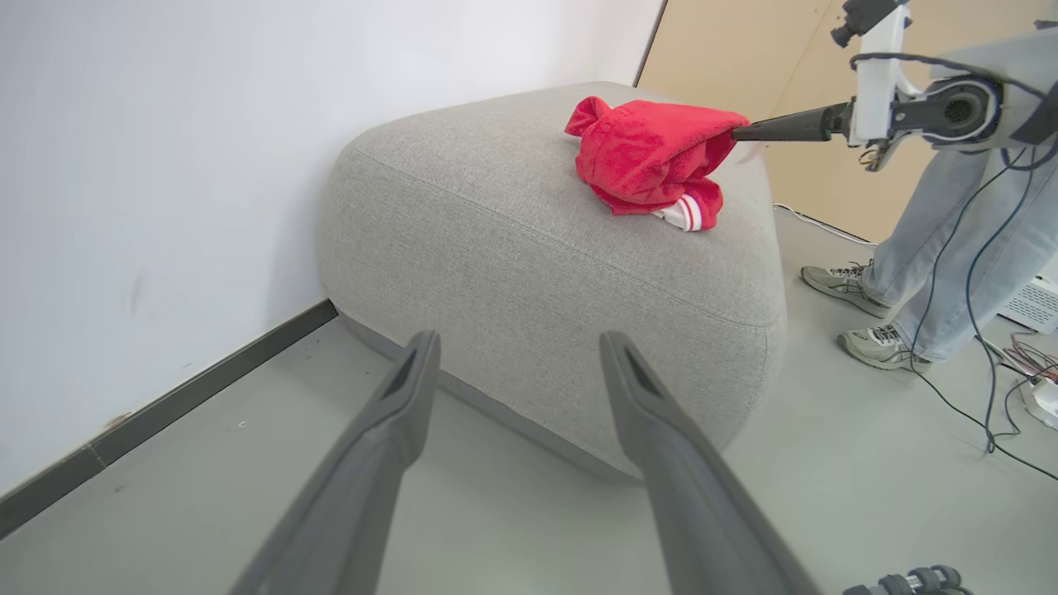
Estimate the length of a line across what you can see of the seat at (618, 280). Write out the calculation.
Physical size ≈ 50.3 cm
Edge pixels: (366, 130), (776, 375)
Size in pixels = √((776 − 366)² + (375 − 130)²) = 478 px
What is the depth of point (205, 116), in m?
0.355
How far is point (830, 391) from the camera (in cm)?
80.8
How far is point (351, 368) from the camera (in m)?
0.587
